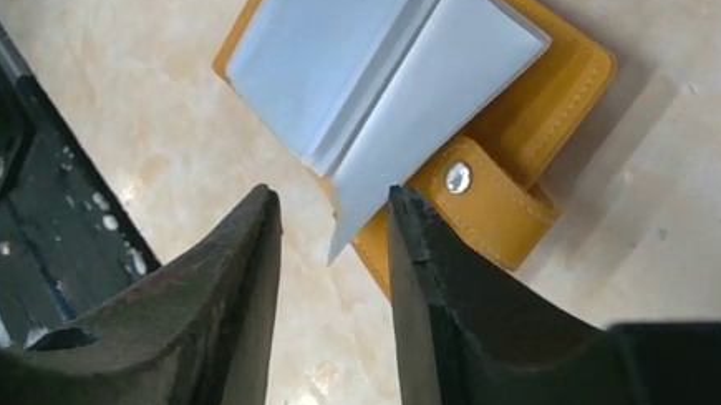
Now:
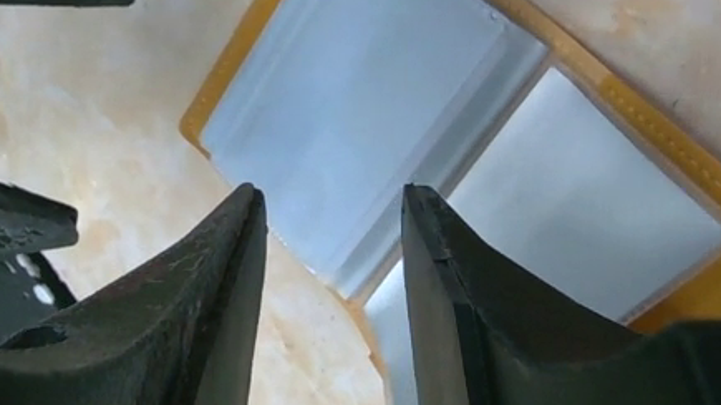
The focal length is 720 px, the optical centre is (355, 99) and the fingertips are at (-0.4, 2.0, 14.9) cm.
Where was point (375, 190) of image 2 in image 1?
[339, 89]
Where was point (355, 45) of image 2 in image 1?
out of view
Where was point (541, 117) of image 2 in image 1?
[449, 11]
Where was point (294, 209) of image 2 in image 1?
[285, 109]
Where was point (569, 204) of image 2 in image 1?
[463, 65]
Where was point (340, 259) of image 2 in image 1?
[315, 143]
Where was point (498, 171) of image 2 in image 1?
[421, 55]
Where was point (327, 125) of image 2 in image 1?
[310, 42]
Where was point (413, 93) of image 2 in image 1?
[364, 10]
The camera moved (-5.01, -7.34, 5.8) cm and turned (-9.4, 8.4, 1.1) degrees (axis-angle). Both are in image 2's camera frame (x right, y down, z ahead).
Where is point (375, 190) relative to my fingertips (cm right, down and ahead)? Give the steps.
Match in image 1: (339, 89)
Lens distortion: small
Corrected for the turn = (339, 89) rotated by (9.4, -8.4, -1.1) degrees = (230, -30)
Parallax in y = -30 - 190 = -220 px
Pixels from centre = -30 - 99 = -129 px
Depth = (focal length × move down - pixels from centre × move ahead) / parallax = (720 × (-7.34) - (-129) × 5.8) / (-220) = (-5284.8 - (-748.2)) / (-220) = -4536.6 / (-220) = 20.6 cm
Right of the camera = (x - centre x) × depth / focal length = (375 - 355) × 20.6 / 720 = 0.6 cm
Down from the camera = (y - centre y) × depth / focal length = (190 - 99) × 20.6 / 720 = 2.6 cm
Offset = (right, down, depth) - fingertips = (0.6, 2.6, 20.6) - (-0.4, 2.0, 14.9) = (1.0, 0.6, 5.7) cm
Would the fingertips close on that exact spot? no
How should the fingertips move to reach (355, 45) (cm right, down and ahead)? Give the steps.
Match in image 1: out of view, so can't triangulate
Depth by eye ≈ 20.3 cm
Right of the camera = (x - centre x) × depth / focal length = (355 - 355) × 20.3 / 720 = 0.0 cm
Down from the camera = (y - centre y) × depth / focal length = (45 - 99) × 20.3 / 720 = -1.5 cm
Offset = (right, down, depth) - fingertips = (0.0, -1.5, 20.3) - (-0.4, 2.0, 14.9) = (0.4, -3.5, 5.4) cm
Would the fingertips close on that exact spot? no
